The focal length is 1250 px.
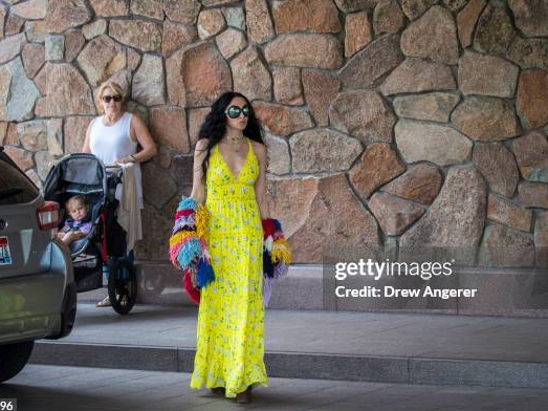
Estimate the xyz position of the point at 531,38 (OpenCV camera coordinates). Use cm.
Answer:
(234, -152, 1134)

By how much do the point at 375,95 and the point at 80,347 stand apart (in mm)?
3921

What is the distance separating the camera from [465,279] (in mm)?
11536

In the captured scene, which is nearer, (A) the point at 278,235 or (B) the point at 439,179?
(A) the point at 278,235

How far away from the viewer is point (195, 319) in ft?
38.4

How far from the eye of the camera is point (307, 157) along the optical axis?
40.6 feet

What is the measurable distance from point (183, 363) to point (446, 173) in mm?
3515

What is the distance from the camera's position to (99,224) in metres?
11.7

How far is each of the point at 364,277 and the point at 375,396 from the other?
3696mm

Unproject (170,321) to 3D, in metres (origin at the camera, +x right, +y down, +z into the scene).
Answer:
(-0.97, 1.08, 11.59)

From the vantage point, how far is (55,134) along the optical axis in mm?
13781

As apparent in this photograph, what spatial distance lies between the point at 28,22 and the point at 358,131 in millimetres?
4515

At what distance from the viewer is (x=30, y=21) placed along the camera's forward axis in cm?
1437

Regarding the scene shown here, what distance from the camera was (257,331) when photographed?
27.2 feet

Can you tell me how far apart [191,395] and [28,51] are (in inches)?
274

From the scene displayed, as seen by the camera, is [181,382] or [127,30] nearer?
[181,382]

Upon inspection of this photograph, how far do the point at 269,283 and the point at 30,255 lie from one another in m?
1.64

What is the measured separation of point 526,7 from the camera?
37.2 ft

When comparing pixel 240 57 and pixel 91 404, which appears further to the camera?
pixel 240 57

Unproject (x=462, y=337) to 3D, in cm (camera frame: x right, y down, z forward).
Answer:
(153, 106, 1008)

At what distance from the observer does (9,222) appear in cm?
821
